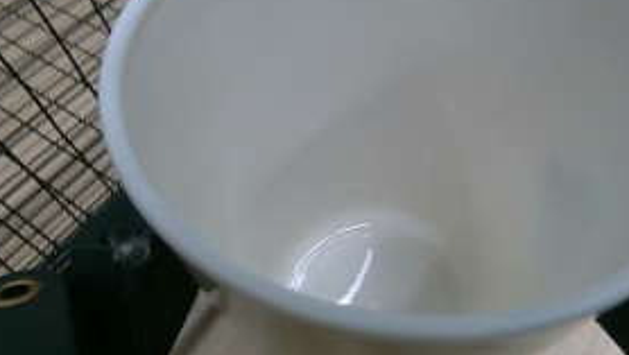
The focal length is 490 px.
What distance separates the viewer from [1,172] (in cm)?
18.2

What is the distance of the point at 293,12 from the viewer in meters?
0.078

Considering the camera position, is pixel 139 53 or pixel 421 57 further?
pixel 421 57

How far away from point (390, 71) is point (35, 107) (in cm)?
16.7

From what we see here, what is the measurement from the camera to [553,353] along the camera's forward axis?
0.134 m

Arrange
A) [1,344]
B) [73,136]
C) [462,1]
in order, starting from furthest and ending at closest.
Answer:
1. [73,136]
2. [462,1]
3. [1,344]

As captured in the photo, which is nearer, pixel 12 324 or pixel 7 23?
pixel 12 324

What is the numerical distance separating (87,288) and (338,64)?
0.053 m

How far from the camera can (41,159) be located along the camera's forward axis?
0.184 metres

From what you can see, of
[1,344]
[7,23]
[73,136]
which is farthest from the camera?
[7,23]

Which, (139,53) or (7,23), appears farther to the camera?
(7,23)

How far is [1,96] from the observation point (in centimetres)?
20.4

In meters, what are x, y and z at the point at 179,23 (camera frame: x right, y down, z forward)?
(-0.018, -0.021, 0.065)

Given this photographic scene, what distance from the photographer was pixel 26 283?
2.53 inches

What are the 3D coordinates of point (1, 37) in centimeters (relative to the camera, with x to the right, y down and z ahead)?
(-14.4, -6.5, 22.6)

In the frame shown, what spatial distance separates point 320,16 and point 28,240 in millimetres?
134

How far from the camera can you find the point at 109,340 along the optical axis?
0.226 ft

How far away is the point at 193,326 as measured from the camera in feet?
0.482

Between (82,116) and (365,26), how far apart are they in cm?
15.0

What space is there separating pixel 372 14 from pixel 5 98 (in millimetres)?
182

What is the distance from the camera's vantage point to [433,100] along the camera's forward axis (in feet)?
0.303

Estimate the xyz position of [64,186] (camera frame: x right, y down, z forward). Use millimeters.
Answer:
(-88, 3, 177)
